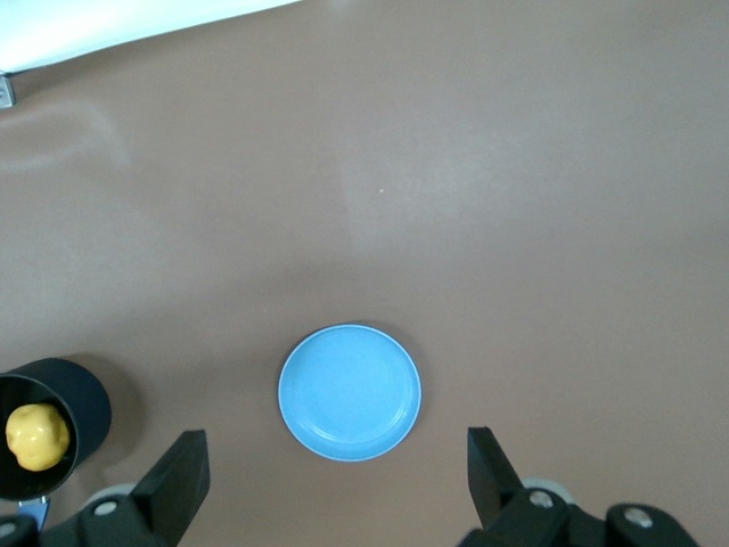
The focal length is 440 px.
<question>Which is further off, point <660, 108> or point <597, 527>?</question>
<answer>Point <660, 108>, by depth.</answer>
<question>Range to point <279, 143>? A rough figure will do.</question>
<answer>Maybe 594 mm.</answer>
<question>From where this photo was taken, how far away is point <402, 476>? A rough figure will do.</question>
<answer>About 645 mm from the camera.</answer>
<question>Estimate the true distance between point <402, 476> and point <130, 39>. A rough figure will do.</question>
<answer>Approximately 711 mm.</answer>
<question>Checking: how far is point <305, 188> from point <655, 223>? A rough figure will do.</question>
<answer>Roughly 484 mm in a straight line.</answer>
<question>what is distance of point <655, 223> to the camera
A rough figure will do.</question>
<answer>603 mm.</answer>
